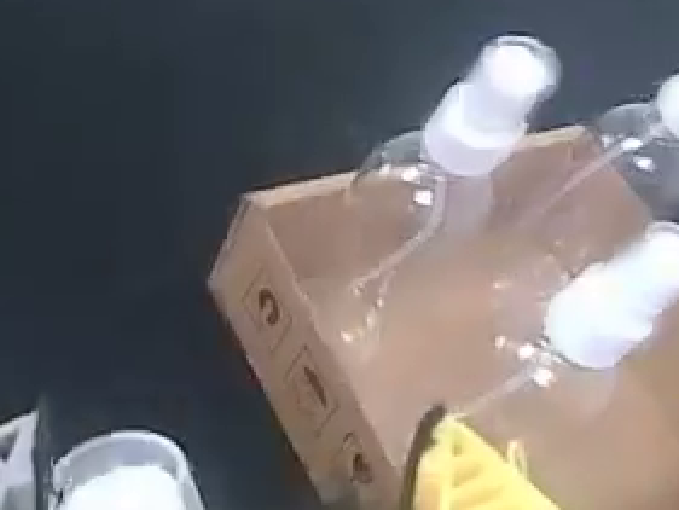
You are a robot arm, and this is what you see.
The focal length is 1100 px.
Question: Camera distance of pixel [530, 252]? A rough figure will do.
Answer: about 47 cm

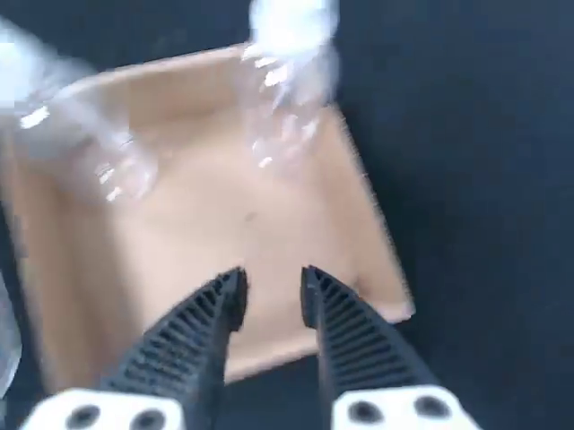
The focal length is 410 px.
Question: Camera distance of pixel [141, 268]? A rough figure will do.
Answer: about 22 cm

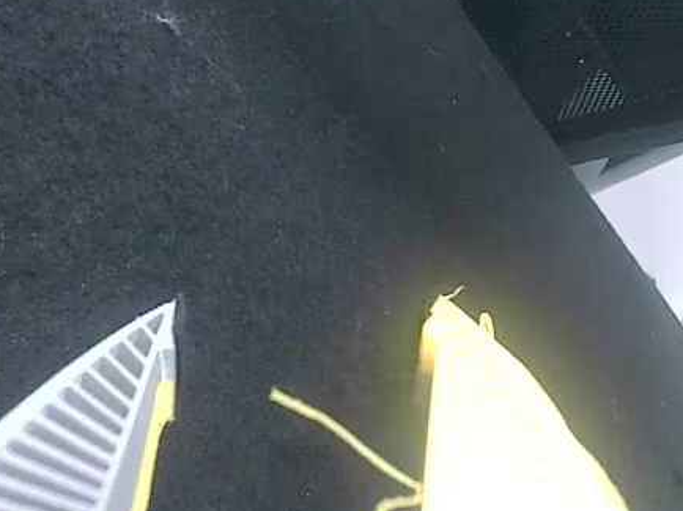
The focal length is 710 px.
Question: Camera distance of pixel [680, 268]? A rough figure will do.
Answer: about 169 cm

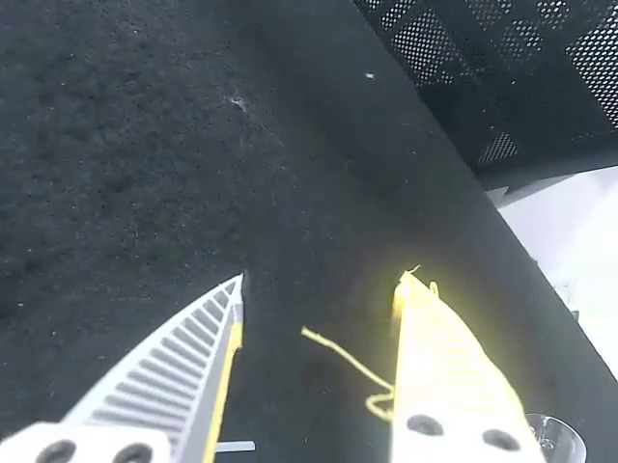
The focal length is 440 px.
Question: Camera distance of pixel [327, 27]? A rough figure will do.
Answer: about 36 cm

